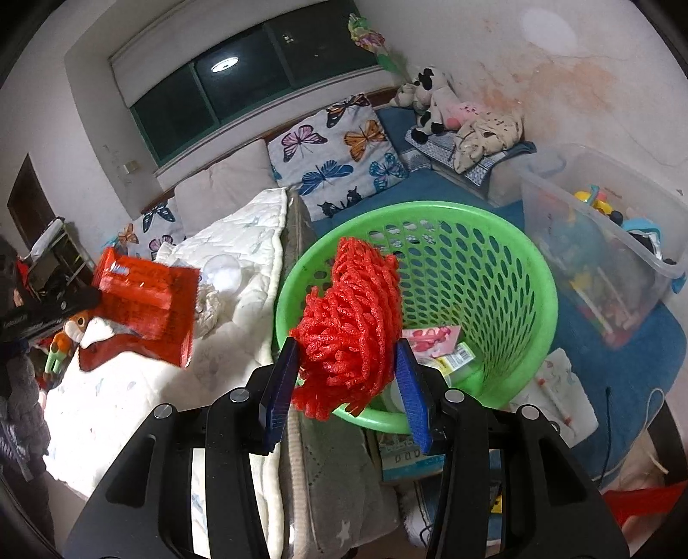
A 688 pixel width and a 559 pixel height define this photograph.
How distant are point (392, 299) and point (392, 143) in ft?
4.256

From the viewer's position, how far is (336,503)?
154mm

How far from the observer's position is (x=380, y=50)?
1.126m

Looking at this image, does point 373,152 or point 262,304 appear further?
point 373,152

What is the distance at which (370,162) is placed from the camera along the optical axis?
1133 millimetres

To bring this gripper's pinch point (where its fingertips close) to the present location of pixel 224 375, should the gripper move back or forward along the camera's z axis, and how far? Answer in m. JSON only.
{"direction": "forward", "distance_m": 0.098}

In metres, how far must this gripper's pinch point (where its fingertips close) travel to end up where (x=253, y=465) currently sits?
0.124

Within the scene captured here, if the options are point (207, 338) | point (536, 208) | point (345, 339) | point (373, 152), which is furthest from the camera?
point (373, 152)

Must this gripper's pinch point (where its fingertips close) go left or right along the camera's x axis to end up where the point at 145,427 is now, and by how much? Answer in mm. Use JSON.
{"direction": "left", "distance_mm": 59}

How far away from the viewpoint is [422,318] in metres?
0.438

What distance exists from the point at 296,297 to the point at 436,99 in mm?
1124

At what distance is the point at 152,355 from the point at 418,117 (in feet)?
4.597

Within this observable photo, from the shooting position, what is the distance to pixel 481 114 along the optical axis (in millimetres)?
783

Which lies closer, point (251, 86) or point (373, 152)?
point (373, 152)

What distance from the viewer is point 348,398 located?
0.109 meters

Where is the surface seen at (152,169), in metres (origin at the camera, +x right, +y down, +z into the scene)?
(-1.661, -0.926, 1.690)

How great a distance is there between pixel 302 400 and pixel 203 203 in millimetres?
1330

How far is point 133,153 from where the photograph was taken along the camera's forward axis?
144.4 centimetres

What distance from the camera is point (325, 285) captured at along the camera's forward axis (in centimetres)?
32.4

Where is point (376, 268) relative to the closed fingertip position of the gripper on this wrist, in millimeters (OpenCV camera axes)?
(15, -41, 13)

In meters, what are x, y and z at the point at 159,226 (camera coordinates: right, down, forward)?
(-1.017, -0.276, 1.168)

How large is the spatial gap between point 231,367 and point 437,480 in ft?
1.208

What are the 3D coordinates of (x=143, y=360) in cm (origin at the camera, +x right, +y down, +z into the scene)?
(-30.6, 12.5, 29.9)

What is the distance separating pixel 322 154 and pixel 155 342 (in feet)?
3.659

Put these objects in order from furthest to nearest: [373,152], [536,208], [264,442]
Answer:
[373,152] → [536,208] → [264,442]

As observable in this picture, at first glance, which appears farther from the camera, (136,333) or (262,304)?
(262,304)

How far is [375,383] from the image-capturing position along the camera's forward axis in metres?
0.106
